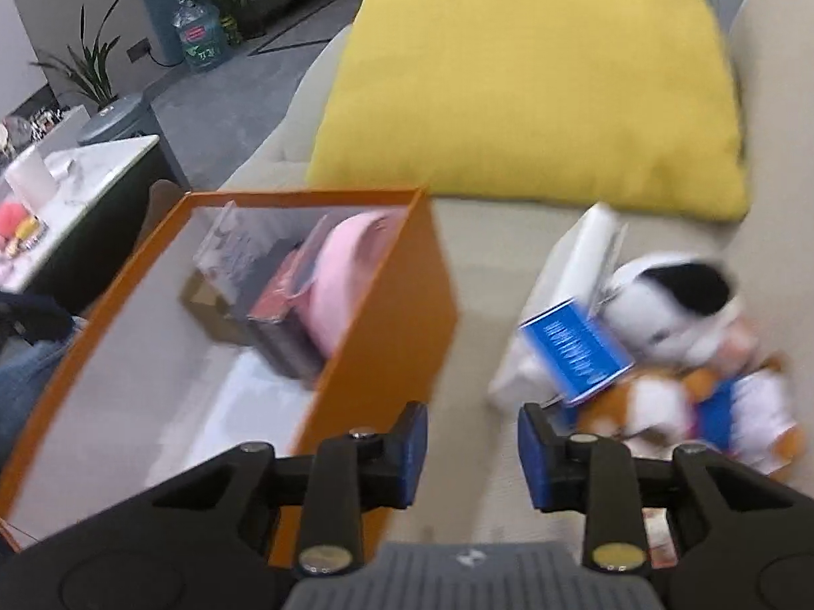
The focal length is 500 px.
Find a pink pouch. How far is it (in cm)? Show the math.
Location: (350, 257)
Edge pixels: (317, 258), (368, 287)
Span in pixels = √((368 − 317)² + (287 − 258)²) = 59 px
Real span ≈ 3.3 cm
Depth = focal length × real span ÷ span in pixels = 500 × 3.3 ÷ 59 = 28.0 cm
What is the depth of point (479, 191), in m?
0.48
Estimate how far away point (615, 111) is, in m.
0.41
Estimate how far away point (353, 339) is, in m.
0.24
